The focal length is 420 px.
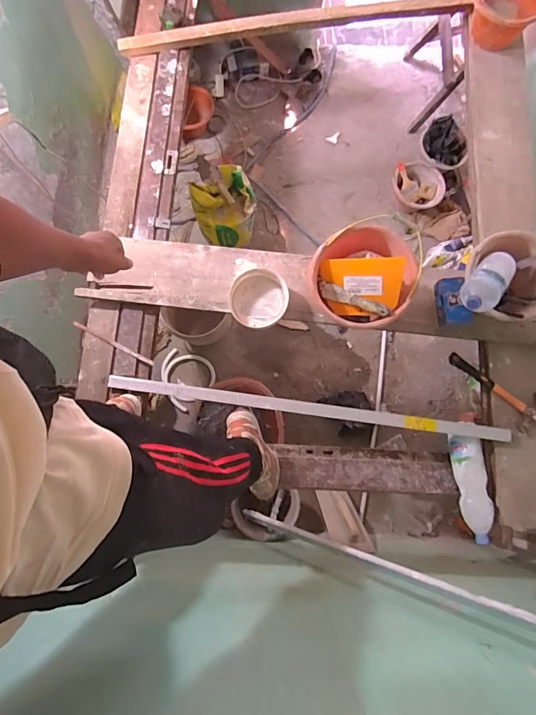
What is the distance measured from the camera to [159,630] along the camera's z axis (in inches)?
36.40

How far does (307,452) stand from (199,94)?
71.97 inches

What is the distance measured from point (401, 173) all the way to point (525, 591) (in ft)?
5.891

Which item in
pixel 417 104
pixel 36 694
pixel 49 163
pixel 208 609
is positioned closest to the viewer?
pixel 36 694

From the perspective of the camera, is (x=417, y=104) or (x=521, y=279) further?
(x=417, y=104)

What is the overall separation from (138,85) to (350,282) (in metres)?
1.088

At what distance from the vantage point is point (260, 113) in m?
2.299

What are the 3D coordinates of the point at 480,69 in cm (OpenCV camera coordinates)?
(74.4, -101.6, 143.7)

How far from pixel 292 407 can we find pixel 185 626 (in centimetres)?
59.4

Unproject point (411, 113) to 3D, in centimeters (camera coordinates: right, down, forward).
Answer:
(79.8, -136.4, 228.1)

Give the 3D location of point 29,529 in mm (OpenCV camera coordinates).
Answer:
(-223, 159, 392)

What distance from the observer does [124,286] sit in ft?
4.217

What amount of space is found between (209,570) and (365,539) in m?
0.693

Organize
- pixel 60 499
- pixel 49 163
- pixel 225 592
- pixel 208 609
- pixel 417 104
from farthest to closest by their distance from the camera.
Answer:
pixel 417 104
pixel 49 163
pixel 225 592
pixel 208 609
pixel 60 499

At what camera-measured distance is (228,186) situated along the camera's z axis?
1.783 m

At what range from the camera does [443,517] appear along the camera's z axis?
1964 millimetres

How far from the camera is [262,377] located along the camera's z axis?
2108mm

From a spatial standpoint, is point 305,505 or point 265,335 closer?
point 305,505

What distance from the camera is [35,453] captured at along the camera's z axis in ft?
1.185

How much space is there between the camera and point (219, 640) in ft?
3.075

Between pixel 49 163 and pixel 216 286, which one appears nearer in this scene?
pixel 216 286

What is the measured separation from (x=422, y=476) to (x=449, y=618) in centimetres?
36.0

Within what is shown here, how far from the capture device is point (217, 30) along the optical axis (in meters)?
1.426
